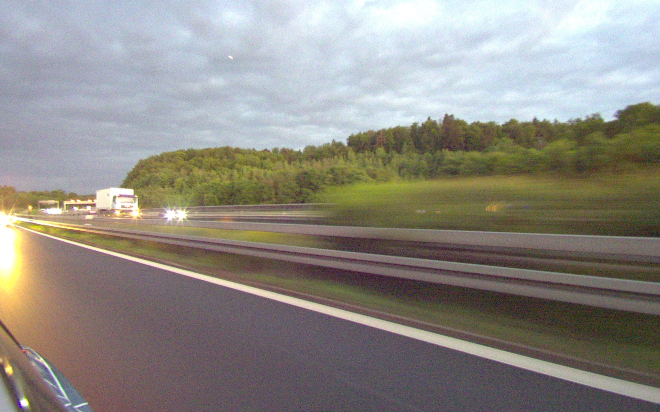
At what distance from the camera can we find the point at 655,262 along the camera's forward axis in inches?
168

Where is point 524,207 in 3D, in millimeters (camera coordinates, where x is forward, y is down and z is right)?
(4967, 40, 2889)

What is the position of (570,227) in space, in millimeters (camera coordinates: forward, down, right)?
(4627, 290, 3317)

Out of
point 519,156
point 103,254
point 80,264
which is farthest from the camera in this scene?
point 519,156

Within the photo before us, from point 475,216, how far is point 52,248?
53.2 ft

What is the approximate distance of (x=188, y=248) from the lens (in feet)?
35.3

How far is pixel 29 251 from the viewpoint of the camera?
1337cm

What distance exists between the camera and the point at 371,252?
6.91 metres

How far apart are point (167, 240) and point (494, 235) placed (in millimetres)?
9698

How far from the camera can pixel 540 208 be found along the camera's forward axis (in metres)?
5.07

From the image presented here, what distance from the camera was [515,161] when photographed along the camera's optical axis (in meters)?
61.2

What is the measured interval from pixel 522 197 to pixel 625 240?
1.62 meters

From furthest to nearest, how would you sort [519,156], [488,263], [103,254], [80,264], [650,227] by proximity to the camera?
[519,156]
[103,254]
[80,264]
[488,263]
[650,227]

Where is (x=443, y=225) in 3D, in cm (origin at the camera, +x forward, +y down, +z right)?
(522, 30, 180)

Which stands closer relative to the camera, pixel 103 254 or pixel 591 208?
pixel 591 208

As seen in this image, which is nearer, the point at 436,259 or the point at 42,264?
the point at 436,259

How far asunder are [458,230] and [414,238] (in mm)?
639

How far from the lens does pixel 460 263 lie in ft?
23.1

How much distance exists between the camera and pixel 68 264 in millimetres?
9882

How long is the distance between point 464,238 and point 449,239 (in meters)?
0.21

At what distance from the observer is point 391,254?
274 inches

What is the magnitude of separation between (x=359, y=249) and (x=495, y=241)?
2786mm

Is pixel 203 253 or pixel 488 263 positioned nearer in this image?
pixel 488 263
